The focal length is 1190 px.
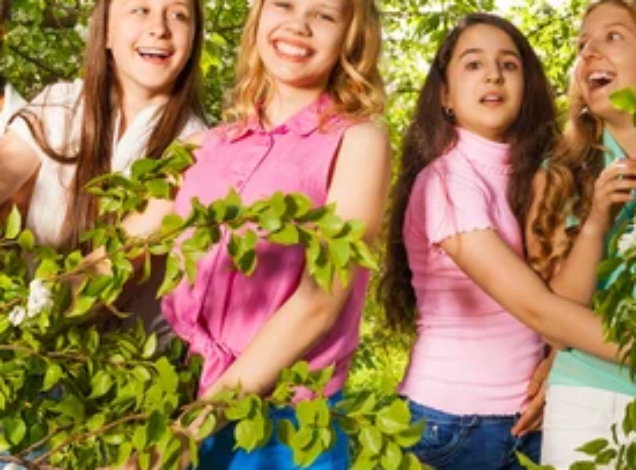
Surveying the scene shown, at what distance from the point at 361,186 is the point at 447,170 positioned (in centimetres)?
61

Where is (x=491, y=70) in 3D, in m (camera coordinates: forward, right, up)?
(2.96, 0.43, 0.41)

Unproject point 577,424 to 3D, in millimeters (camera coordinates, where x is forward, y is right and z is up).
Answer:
(2679, 584, -427)

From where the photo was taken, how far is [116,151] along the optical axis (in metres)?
2.70

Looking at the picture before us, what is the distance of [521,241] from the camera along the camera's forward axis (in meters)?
2.88

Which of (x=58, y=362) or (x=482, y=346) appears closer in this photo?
(x=58, y=362)

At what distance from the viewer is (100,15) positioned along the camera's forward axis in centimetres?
282

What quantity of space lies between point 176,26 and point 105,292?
1.09 metres

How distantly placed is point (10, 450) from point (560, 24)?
473 cm

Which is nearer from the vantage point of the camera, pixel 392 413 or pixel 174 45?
pixel 392 413

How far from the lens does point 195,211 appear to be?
5.73 feet

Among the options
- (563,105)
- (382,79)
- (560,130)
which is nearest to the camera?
(382,79)

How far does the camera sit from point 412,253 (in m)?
2.98

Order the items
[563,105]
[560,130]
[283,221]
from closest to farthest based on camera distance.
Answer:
[283,221] < [560,130] < [563,105]

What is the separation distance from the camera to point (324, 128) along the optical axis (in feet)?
7.95

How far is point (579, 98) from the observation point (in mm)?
2950

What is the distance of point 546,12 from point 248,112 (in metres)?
4.10

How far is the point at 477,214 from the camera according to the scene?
279 centimetres

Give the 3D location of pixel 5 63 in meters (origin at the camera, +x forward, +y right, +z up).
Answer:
(5.19, -1.36, 0.74)

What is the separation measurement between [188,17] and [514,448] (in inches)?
49.8

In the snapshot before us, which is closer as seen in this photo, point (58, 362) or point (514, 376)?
point (58, 362)

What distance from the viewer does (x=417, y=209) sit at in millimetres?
2954

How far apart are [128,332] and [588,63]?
1408mm
